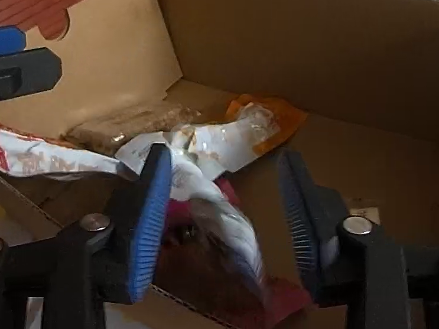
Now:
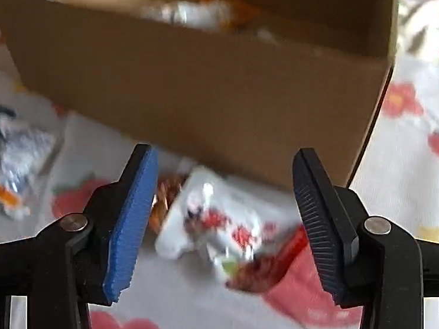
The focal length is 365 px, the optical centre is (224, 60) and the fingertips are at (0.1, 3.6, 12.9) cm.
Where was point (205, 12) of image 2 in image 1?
[233, 131]
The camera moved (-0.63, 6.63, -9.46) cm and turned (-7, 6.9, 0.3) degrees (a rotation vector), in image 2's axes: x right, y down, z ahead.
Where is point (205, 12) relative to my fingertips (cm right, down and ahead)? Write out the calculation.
Match in image 1: (233, 131)
Lens distortion: small
With the camera's turn undone = (233, 131) rotated by (7, -6.9, -0.3) degrees = (189, 86)
Parallax in y = 86 − 12 = 74 px
Pixels from centre = 86 − 60 = 26 px
Depth = (focal length × move down − pixels from centre × move ahead) / parallax = (365 × 6.63 − 26 × (-9.46)) / 74 = (2419.95 − (-245.96)) / 74 = 2665.91 / 74 = 36.0 cm
Right of the camera = (x − centre x) × depth / focal length = (205 − 224) × 36.0 / 365 = -1.9 cm
Down from the camera = (y − centre y) × depth / focal length = (12 − 60) × 36.0 / 365 = -4.7 cm
Offset = (right, down, depth) − fingertips = (-1.9, -4.7, 36.0) − (0.1, 3.6, 12.9) = (-2.0, -8.3, 23.1) cm
Between the fingers? no
